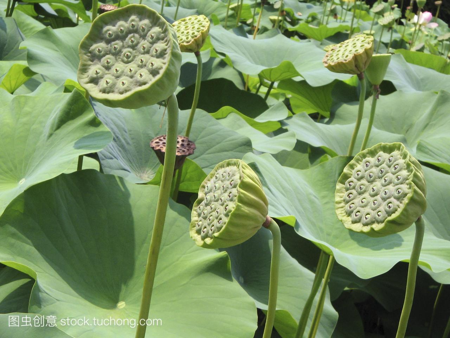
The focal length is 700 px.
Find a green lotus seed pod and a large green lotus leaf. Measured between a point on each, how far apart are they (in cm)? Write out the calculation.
Green lotus seed pod: pixel (130, 57), depth ≈ 64.0 cm
Large green lotus leaf: pixel (150, 126), depth ≈ 125.0 cm
Difference in the image plane ≈ 5.2 cm
Depth difference = 125.0 − 64.0 = 61.0 cm
Total distance = √(difference in the image plane² + depth difference²) = √(5.2² + 61.0²) = 61.2 cm
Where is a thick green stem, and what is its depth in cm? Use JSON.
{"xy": [189, 119], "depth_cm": 116.0}
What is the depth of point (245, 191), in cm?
65.1
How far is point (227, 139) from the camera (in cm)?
123.6
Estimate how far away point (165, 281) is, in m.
0.930
